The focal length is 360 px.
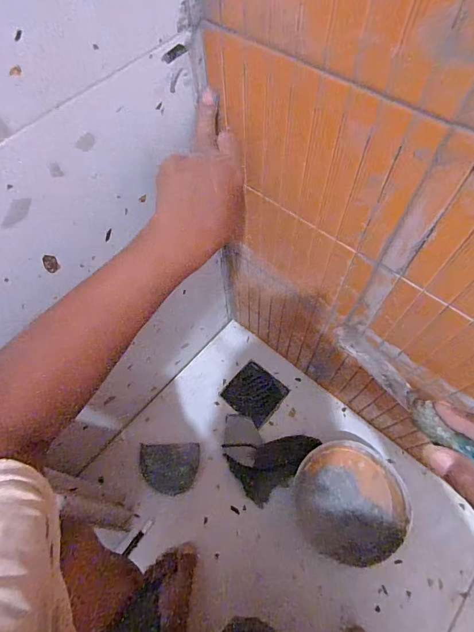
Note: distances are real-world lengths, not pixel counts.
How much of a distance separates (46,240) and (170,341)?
1.197ft

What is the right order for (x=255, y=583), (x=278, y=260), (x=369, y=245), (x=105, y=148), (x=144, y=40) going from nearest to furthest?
(x=144, y=40) < (x=105, y=148) < (x=369, y=245) < (x=278, y=260) < (x=255, y=583)

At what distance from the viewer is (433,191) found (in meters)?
0.28

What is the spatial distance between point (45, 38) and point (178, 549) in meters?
0.72

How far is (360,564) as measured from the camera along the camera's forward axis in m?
0.62

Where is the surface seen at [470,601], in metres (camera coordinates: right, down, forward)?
(0.386, 0.473, 0.589)

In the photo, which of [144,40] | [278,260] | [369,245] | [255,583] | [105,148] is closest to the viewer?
[144,40]

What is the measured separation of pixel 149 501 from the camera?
675 millimetres

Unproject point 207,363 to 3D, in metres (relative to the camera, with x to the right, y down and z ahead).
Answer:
(-0.068, 0.108, 0.813)

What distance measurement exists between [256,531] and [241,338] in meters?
0.39

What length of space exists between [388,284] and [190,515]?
0.55 meters

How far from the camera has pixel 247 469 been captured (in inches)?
27.47

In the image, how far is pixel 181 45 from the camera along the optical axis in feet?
1.03

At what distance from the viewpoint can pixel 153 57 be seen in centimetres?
30.2

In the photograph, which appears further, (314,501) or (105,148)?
(314,501)

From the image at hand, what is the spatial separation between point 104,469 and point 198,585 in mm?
265

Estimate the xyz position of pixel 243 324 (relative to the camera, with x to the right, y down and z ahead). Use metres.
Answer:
(0.016, 0.020, 0.843)

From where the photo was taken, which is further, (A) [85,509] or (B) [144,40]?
(A) [85,509]

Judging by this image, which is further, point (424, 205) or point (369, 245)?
point (369, 245)

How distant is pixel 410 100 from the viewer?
0.807ft

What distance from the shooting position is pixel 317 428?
72.9 centimetres

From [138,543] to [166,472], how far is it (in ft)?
0.41

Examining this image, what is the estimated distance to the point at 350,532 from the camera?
64.0 cm
